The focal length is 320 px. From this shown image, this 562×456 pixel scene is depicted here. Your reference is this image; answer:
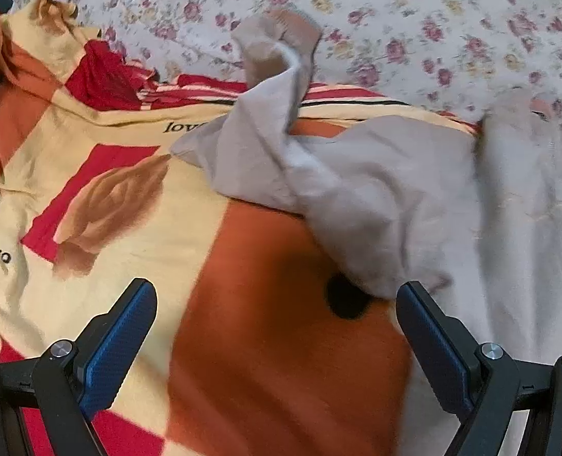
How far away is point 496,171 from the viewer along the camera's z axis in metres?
0.21

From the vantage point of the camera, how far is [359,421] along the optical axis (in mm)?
135

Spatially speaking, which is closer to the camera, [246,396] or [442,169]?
[246,396]

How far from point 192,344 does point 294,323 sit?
0.185ft

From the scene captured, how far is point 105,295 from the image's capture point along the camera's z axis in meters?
0.17

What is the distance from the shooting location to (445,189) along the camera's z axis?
0.726 ft

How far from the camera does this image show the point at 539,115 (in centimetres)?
27.6

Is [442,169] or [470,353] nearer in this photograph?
[470,353]

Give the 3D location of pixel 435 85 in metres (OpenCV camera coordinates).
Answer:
(0.190, -0.171, 0.328)

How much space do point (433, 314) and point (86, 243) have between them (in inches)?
8.69

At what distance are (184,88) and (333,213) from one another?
0.27 m

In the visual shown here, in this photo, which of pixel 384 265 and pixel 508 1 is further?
pixel 508 1

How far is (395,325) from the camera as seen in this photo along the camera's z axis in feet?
0.55

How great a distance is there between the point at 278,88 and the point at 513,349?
0.587 feet

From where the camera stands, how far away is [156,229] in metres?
0.20

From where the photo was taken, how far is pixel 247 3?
1.058ft

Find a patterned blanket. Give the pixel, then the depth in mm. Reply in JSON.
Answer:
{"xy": [176, 277], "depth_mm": 183}

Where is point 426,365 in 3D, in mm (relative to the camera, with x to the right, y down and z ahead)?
(46, 45, 87)
